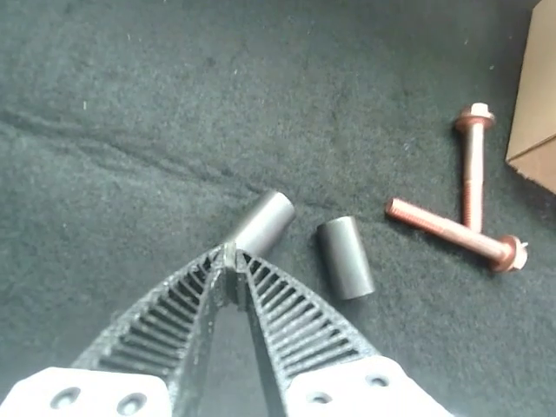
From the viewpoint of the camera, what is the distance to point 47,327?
13.4 centimetres

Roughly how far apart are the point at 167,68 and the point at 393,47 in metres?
0.129

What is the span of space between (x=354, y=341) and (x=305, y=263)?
0.254 ft

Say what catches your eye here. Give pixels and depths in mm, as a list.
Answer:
- loose sleeve (263, 222): 152 mm

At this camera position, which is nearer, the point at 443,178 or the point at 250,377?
the point at 250,377

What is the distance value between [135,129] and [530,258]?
0.199m

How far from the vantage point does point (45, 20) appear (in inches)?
6.99

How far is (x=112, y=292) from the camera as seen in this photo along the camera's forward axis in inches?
5.65

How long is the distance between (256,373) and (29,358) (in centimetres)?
7.7

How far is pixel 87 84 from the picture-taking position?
17.1cm

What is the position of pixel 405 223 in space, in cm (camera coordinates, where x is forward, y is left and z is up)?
(18.6, -6.0, -0.6)

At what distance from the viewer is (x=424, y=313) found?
17.2cm

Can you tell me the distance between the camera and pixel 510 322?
18.1 cm

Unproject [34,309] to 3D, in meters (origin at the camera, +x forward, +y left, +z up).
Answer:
(0.135, 0.084, -0.034)

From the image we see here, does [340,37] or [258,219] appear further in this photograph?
[340,37]

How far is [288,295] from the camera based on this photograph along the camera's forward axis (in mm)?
108

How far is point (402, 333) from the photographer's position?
166 mm
